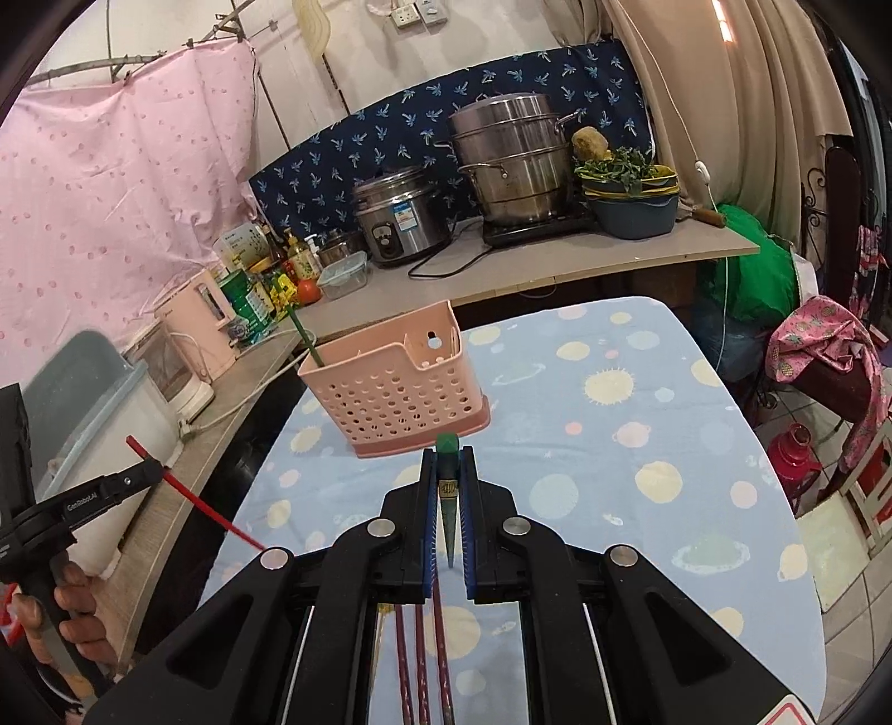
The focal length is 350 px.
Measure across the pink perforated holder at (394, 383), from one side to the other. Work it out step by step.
Actual span ≈ 15.7 cm
Opposite edges: (370, 327), (416, 448)
Span in pixels = sqrt((416 - 370)^2 + (448 - 327)^2) = 129 px
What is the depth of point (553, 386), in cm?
41.8
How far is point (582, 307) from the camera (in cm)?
53.8
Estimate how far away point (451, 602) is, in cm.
25.1
